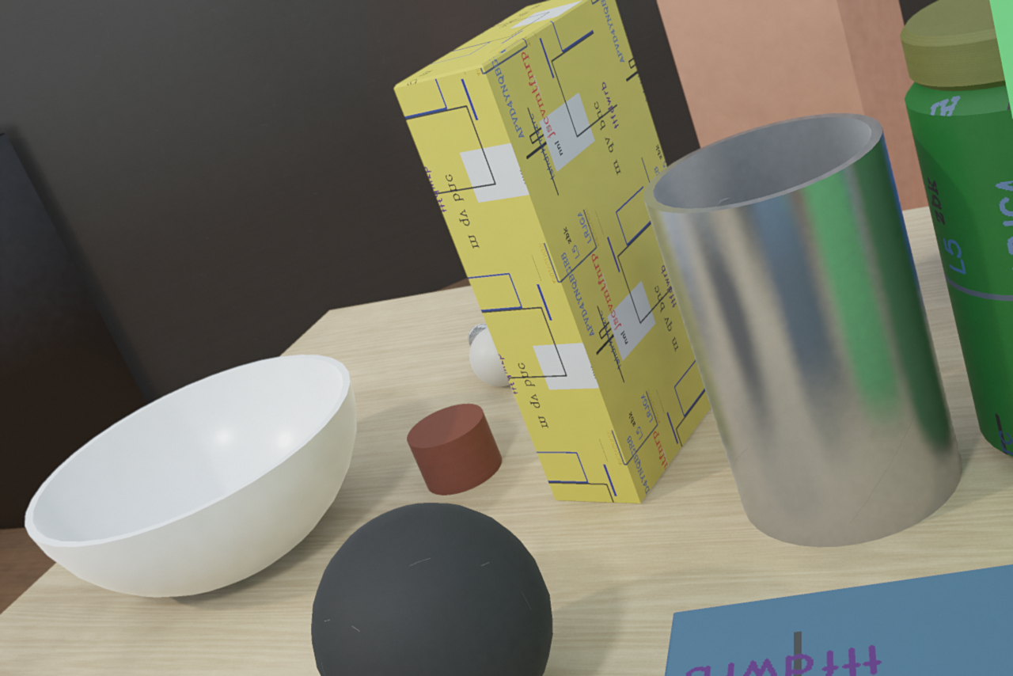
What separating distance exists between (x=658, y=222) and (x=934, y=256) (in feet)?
0.719

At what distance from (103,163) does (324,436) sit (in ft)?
10.448

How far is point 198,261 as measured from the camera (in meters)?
3.537

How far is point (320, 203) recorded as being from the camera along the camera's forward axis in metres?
3.567

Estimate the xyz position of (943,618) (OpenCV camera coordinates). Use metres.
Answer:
(0.082, 0.053, 0.225)

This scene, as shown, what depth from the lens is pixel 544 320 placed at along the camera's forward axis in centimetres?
39.5

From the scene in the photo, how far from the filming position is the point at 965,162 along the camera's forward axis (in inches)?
12.48

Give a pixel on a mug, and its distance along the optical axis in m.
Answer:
(810, 328), 0.328 m

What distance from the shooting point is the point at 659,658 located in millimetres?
340

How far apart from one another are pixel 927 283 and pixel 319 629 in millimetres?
298

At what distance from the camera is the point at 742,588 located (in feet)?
1.164

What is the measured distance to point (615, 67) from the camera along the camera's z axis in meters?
0.416

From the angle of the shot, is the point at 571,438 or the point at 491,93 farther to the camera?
the point at 571,438

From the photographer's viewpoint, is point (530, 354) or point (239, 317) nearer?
point (530, 354)

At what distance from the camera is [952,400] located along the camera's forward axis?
16.00 inches

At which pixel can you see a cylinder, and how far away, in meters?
(454, 449), 0.461 meters

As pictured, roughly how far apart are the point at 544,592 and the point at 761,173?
0.149m

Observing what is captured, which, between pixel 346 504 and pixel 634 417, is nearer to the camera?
pixel 634 417

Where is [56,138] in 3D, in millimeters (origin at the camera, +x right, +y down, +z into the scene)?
(-1253, -554, 3346)
